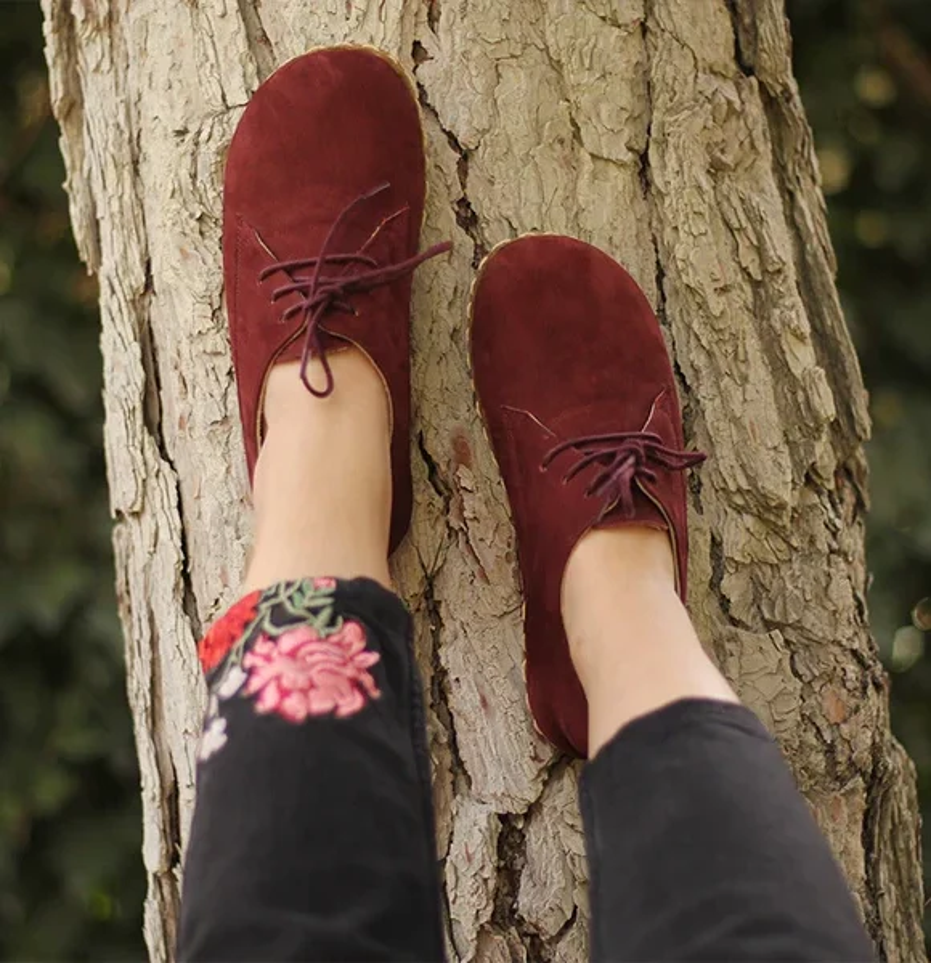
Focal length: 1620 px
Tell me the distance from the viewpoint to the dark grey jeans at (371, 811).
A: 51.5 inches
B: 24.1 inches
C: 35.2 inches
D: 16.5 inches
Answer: B
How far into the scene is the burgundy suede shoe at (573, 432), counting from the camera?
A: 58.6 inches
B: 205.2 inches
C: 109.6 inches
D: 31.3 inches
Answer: D
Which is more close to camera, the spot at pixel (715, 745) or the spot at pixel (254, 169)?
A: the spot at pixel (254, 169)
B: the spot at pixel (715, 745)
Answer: B
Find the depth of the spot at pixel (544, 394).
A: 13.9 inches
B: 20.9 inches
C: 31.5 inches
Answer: C
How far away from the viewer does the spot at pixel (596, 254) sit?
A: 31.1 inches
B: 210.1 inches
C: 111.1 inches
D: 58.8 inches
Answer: A
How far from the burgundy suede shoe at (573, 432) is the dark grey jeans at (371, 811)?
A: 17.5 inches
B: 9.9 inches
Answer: B
